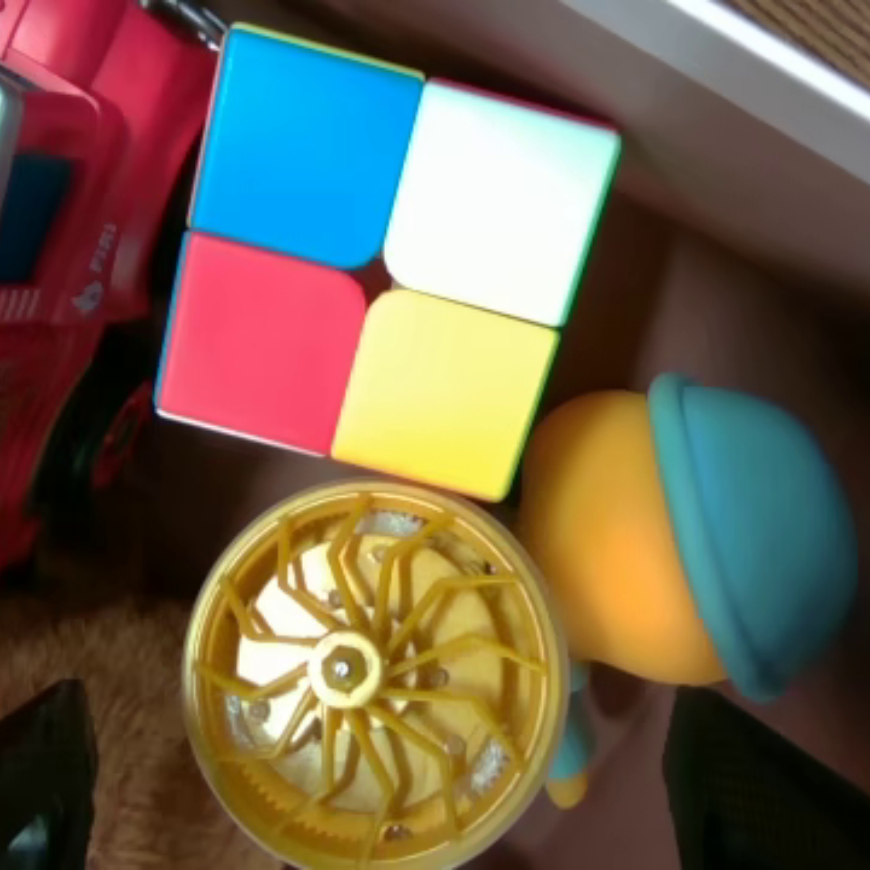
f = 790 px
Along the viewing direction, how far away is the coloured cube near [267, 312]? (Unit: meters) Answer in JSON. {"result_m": 0.100}
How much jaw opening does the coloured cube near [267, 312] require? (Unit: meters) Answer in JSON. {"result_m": 0.024}
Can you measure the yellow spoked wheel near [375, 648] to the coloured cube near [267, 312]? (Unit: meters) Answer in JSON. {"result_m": 0.045}
